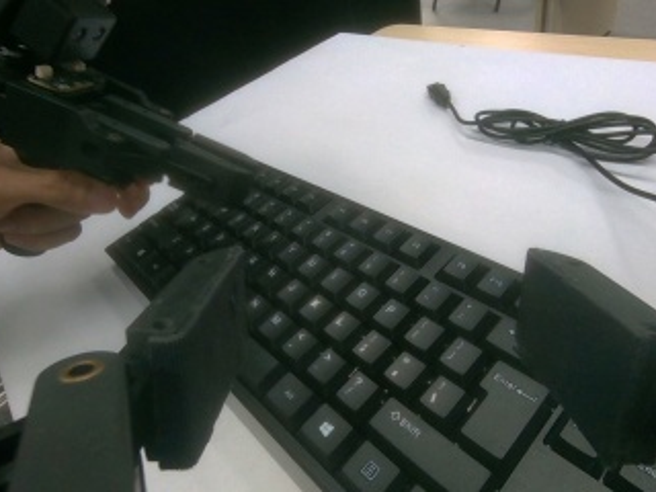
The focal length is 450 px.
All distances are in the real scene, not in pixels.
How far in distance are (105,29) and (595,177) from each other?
29.9 cm

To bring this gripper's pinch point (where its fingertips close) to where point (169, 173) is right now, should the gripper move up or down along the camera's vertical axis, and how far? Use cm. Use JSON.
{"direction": "up", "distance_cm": 4.4}

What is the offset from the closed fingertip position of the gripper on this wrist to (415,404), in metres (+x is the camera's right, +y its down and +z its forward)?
(0.022, 0.056, 0.063)

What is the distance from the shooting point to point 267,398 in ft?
0.64

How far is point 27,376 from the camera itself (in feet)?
0.88

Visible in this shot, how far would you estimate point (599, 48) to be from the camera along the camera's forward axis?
1.389 ft

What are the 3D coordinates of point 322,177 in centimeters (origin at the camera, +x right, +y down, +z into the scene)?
(-0.4, -5.3, 34.5)

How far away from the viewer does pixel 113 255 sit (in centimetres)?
31.1

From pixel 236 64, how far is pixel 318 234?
0.53 meters

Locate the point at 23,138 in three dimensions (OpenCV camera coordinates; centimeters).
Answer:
(-14.0, -4.9, 20.8)

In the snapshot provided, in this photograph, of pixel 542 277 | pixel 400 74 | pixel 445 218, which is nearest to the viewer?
pixel 542 277

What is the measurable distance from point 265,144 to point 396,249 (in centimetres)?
21.5

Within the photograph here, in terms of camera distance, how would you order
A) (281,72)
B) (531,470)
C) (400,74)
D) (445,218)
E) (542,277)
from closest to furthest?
(542,277), (531,470), (445,218), (400,74), (281,72)

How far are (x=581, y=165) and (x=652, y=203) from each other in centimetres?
5.2

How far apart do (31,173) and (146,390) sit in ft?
0.72

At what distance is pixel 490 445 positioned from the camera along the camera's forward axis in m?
0.15

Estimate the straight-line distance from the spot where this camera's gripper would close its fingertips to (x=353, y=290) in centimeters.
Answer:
11.6

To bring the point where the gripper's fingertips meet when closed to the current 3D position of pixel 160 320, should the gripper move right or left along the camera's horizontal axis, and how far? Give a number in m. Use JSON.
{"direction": "left", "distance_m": 0.039}

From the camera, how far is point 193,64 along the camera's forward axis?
0.64m

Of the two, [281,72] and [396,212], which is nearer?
[396,212]

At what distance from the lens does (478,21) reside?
2.18 m

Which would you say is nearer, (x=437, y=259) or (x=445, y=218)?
(x=437, y=259)

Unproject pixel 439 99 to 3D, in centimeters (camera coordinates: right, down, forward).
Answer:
(9.7, -12.6, 38.1)

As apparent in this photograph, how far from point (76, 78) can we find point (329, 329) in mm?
181

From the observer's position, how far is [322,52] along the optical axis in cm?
55.9

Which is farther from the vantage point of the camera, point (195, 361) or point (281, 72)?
point (281, 72)

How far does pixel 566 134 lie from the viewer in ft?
0.95
